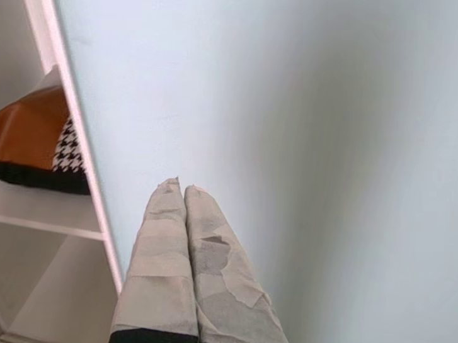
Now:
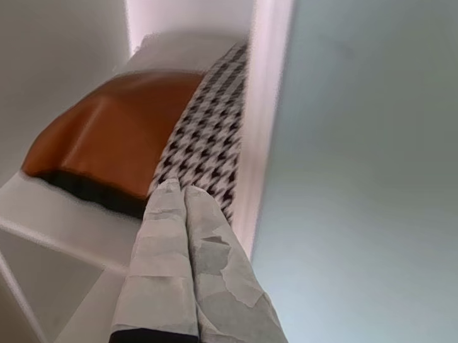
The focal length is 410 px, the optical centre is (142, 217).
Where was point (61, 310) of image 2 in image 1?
[14, 294]
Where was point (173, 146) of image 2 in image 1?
[66, 132]
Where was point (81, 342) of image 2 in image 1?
[35, 320]
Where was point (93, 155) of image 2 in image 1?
[13, 146]
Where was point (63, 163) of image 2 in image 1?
out of view
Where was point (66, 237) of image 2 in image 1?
[1, 212]
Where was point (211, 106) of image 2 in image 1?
hidden
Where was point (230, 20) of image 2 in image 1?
hidden
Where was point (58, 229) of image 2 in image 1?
out of view
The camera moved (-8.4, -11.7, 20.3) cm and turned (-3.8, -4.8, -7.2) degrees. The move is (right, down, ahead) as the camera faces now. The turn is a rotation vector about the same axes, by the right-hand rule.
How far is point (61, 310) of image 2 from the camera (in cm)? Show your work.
Same point in image 1: (14, 294)
Lens distortion: small
With the camera's turn undone = (14, 294) rotated by (3.8, 4.8, 7.2) degrees = (45, 251)
Parallax in y = 251 − 310 = -59 px
Pixels from centre = 251 − 217 = 34 px
Depth = (focal length × move down − pixels from centre × move ahead) / parallax = (410 × (-11.7) − 34 × 20.3) / (-59) = (-4797 − 690.2) / (-59) = -5487.2 / (-59) = 93.0 cm
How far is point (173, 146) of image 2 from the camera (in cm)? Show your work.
Same point in image 1: (66, 132)
Lens distortion: small
With the camera's turn undone = (66, 132) rotated by (3.8, 4.8, 7.2) degrees = (113, 98)
Parallax in x = 113 − 173 = -60 px
Pixels from centre = 113 − 142 = -29 px
Depth = (focal length × move right − pixels from centre × move ahead) / parallax = (410 × (-8.4) − (-29) × 20.3) / (-60) = (-3444 − (-588.7)) / (-60) = -2855.3 / (-60) = 47.6 cm
